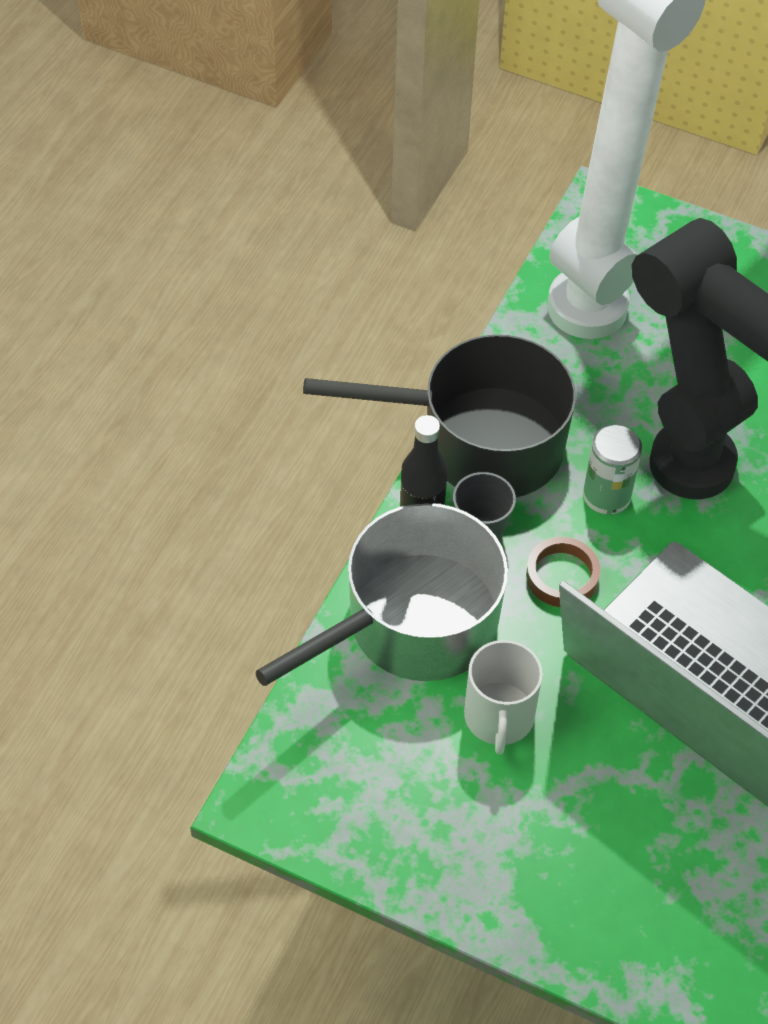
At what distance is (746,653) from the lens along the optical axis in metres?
2.38

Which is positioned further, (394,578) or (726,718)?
(394,578)

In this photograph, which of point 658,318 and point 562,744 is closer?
point 562,744

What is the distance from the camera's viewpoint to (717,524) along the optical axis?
8.227ft

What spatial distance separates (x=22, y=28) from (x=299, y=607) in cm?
162.0

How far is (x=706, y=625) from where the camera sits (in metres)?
2.40

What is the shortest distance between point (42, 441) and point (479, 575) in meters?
1.25

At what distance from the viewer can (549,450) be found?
2.47m

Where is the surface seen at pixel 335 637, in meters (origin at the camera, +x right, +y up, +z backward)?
(-0.059, -0.153, -2.252)

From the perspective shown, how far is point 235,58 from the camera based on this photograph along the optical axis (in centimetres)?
386.4

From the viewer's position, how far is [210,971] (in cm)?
284.0

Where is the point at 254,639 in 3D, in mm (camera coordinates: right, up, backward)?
(-223, -220, -3179)

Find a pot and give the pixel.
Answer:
[488,408]

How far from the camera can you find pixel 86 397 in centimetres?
347.2

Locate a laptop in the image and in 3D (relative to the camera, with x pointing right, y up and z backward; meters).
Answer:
(697, 640), at (0.405, -0.166, -2.387)

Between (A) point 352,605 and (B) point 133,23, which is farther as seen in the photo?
(B) point 133,23

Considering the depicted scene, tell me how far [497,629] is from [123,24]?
2069 mm

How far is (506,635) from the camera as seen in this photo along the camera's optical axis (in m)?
2.40

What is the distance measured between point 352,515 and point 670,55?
3.999 feet
